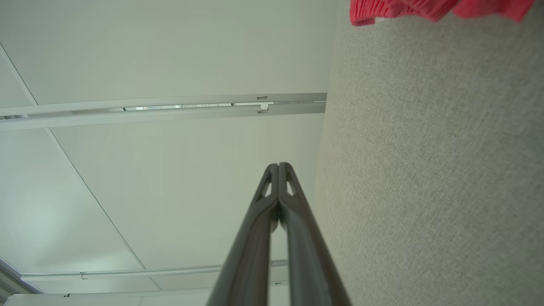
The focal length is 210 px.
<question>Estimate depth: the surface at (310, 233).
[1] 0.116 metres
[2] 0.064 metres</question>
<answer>2</answer>
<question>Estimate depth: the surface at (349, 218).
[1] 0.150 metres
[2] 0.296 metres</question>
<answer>2</answer>
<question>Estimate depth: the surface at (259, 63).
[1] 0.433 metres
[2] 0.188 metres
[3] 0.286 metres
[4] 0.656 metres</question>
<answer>4</answer>
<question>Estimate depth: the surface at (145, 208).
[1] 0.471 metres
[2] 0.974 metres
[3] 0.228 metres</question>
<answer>2</answer>
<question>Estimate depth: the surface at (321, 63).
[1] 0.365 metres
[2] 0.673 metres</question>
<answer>2</answer>
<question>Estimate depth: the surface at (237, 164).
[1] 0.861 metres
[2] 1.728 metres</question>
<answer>1</answer>
